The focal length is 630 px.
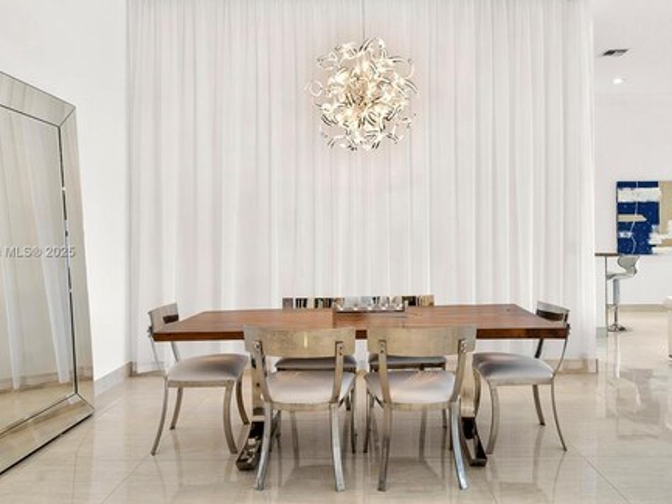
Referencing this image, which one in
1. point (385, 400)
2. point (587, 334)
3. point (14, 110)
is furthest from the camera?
point (587, 334)

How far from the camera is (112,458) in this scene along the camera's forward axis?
3.45 meters

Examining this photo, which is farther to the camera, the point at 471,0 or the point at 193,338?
the point at 471,0

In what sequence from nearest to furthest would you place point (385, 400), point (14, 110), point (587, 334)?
point (385, 400) < point (14, 110) < point (587, 334)

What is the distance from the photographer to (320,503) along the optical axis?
2767 mm

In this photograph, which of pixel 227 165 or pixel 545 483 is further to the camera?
pixel 227 165

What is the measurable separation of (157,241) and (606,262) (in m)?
6.14

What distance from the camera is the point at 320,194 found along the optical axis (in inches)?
217

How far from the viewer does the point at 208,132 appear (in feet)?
18.2

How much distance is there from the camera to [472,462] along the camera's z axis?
3.16 meters

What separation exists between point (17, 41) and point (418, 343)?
2.98 meters

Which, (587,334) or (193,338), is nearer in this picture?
(193,338)

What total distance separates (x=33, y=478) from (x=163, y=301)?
95.9 inches

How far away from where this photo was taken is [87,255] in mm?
4677

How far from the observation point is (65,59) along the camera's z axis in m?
4.43

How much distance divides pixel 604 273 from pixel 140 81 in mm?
6663

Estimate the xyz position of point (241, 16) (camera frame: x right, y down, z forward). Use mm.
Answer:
(-826, -2073, 5568)

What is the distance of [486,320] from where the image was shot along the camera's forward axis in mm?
3333

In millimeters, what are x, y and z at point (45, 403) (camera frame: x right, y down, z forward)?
(-1666, 876, 3713)

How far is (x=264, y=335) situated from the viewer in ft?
9.43

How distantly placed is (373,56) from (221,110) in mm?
1970

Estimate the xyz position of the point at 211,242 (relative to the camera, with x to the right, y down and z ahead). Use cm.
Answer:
(-108, -8, 554)

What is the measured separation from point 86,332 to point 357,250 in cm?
228
